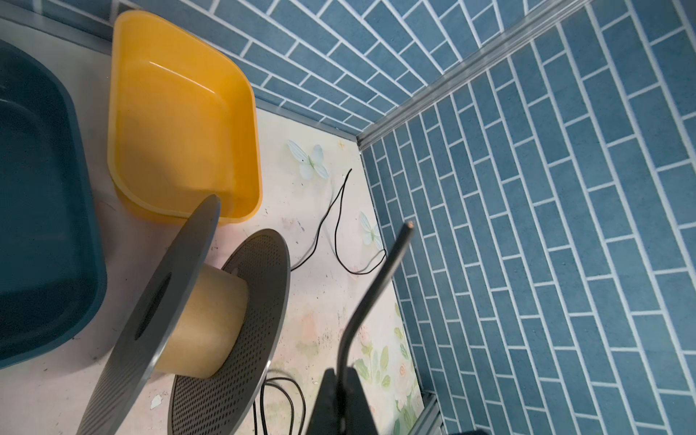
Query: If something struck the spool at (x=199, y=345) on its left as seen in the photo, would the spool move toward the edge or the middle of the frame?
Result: The middle
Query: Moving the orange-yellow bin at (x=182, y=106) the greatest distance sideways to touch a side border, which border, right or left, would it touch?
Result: Right
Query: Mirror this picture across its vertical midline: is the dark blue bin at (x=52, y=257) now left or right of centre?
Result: Right
